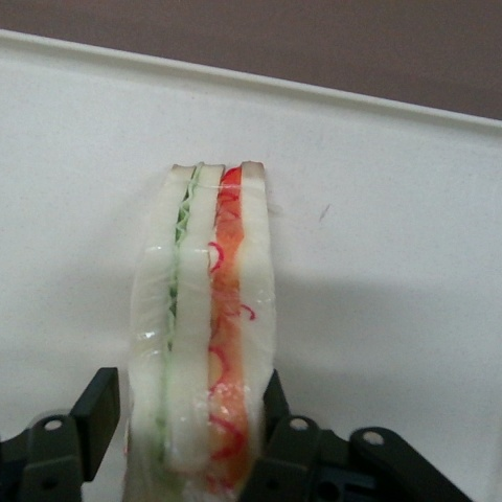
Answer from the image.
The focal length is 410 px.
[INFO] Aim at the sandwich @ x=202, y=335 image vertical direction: up
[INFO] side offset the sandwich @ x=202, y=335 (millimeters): right: 6
